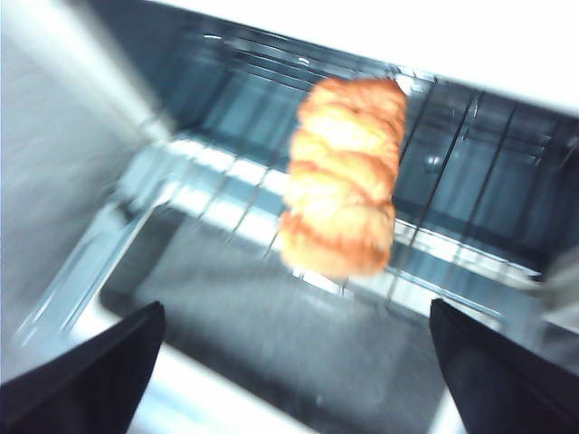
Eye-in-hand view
If the end effector travels 4 inches straight along where it's pointed, does it stop short of the bread located at (336, 228)? Return a boolean.
Answer:
False
What would it take, sideways and vertically, for the arm to point at the bread located at (336, 228)?
Answer:
Right by 0.7 inches and up by 0.1 inches.
